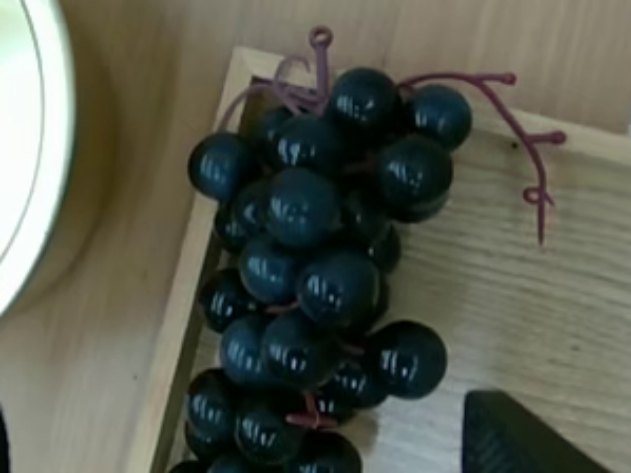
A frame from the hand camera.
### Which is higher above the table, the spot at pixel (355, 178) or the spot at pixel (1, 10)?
the spot at pixel (355, 178)

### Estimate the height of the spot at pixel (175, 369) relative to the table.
approx. 25 millimeters

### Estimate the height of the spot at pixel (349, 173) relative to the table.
approx. 50 millimeters

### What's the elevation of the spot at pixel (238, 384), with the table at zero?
approx. 44 millimeters

